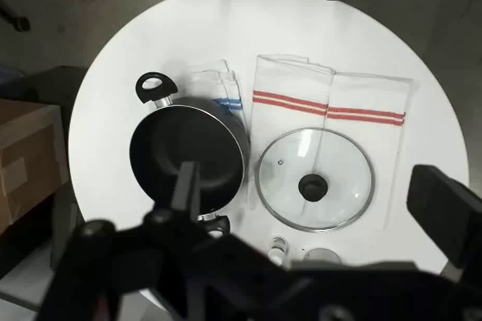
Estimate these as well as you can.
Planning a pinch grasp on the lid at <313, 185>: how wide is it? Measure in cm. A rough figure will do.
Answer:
25 cm
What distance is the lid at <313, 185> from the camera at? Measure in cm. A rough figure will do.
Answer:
78 cm
